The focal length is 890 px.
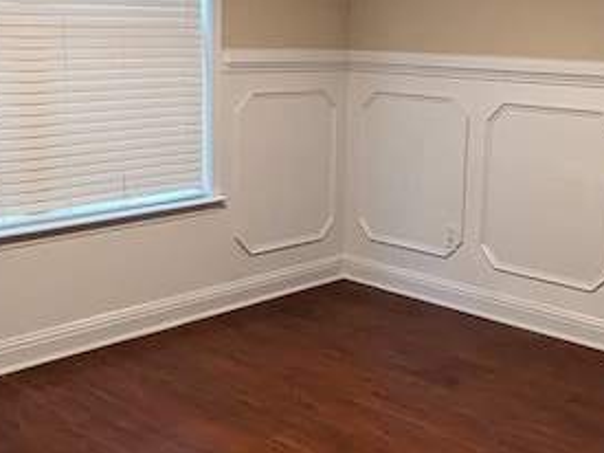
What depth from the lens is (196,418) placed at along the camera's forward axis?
3103mm

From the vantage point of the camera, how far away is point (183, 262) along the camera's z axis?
3.99 metres

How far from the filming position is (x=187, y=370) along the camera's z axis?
351cm

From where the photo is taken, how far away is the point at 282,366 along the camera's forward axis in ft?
11.7

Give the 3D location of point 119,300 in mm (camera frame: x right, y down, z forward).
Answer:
(-761, 304, 3799)

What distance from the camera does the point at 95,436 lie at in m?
2.99

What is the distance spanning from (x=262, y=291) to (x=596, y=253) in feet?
5.22

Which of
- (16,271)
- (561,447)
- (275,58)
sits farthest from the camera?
(275,58)

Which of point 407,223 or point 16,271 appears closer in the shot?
point 16,271

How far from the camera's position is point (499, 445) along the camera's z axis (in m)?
2.93

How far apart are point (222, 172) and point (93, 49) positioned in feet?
2.76

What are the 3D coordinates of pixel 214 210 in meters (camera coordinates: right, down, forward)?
(-0.39, -0.08, 4.06)

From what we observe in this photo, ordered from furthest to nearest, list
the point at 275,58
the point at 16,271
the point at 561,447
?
the point at 275,58
the point at 16,271
the point at 561,447

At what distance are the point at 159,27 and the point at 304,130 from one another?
3.13 ft

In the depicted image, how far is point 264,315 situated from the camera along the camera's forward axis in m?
4.15

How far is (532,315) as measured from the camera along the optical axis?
157 inches

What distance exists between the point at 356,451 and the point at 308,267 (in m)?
1.78

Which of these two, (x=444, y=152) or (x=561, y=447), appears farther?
(x=444, y=152)

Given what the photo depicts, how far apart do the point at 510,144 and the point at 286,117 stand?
3.54 ft

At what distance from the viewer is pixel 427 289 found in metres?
4.39

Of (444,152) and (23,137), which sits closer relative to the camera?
(23,137)

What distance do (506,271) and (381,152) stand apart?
2.94 ft

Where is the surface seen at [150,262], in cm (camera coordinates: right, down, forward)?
(-65, 15, 387)
